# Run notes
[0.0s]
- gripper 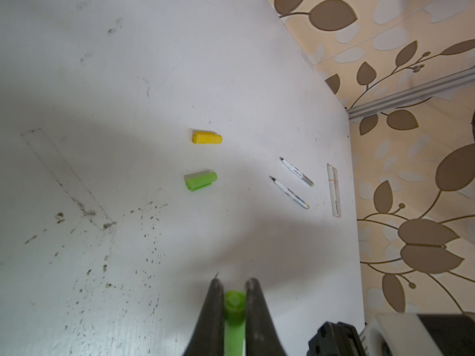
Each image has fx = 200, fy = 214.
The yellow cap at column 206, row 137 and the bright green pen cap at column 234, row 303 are 7 in apart.
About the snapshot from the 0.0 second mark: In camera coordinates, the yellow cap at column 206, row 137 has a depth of 10 in.
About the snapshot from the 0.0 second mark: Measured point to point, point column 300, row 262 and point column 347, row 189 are 15 in apart.
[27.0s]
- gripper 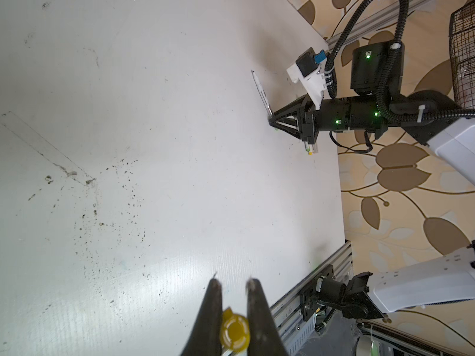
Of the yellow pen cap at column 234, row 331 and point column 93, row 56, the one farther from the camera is point column 93, row 56.
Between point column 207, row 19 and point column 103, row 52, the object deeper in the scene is point column 207, row 19.
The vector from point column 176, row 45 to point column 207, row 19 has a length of 4 in.
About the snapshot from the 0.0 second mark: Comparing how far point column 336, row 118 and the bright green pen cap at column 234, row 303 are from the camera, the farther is point column 336, row 118.
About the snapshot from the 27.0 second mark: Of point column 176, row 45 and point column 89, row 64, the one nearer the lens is point column 89, row 64.
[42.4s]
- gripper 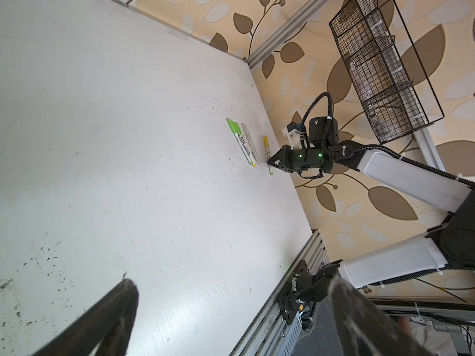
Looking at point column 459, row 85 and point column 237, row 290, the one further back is point column 459, row 85.
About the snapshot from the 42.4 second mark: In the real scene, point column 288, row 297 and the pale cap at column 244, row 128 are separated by 19 in, point to point.
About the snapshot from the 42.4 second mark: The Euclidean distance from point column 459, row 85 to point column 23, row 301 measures 38 in.
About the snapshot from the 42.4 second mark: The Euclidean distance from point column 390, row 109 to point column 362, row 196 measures 11 in.
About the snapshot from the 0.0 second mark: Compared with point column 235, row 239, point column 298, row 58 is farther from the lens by 9 in.
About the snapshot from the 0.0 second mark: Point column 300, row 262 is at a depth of 15 in.
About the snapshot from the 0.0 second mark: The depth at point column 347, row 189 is 26 in.
